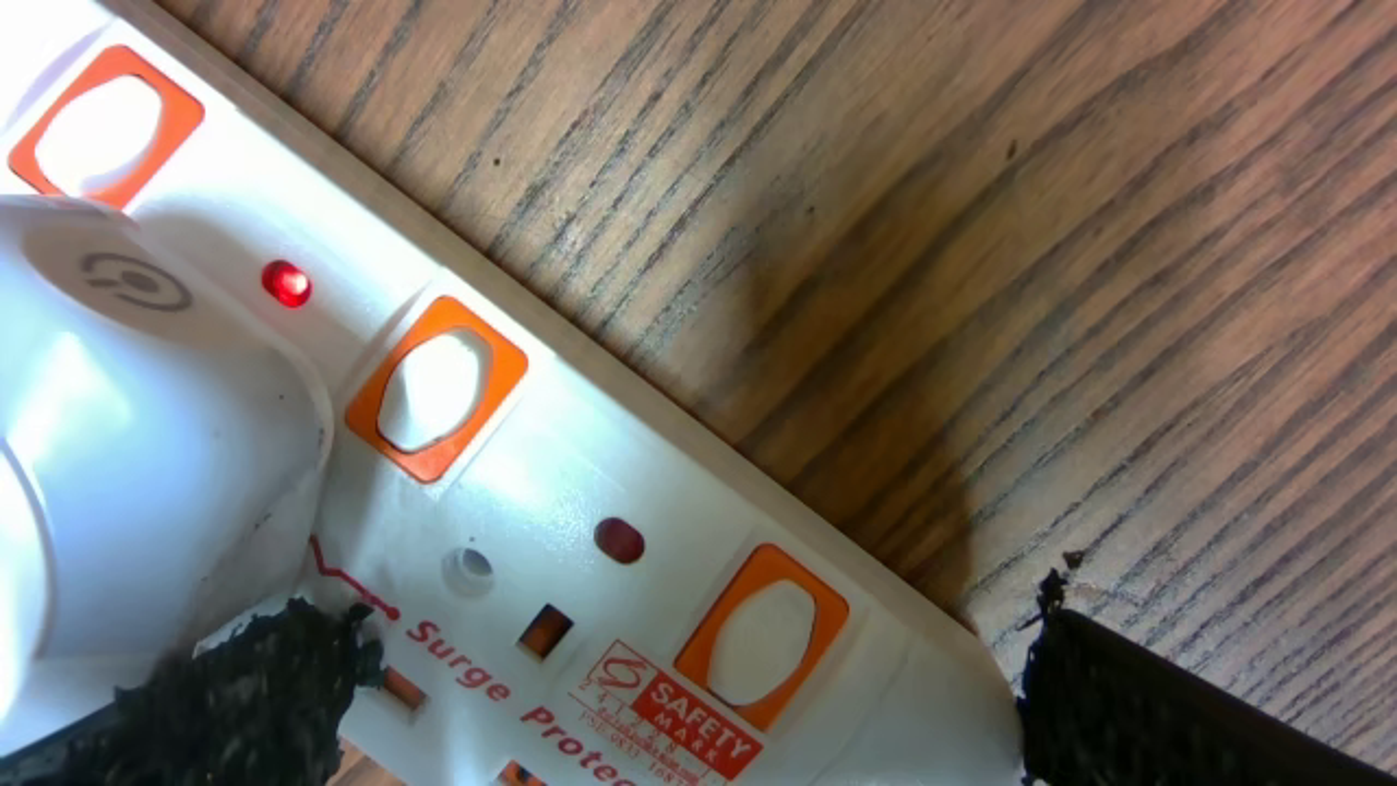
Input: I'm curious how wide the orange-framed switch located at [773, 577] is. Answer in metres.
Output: The orange-framed switch located at [773, 577]: about 0.016 metres.
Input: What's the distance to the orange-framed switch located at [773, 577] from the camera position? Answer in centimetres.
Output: It's roughly 9.6 centimetres from the lens.
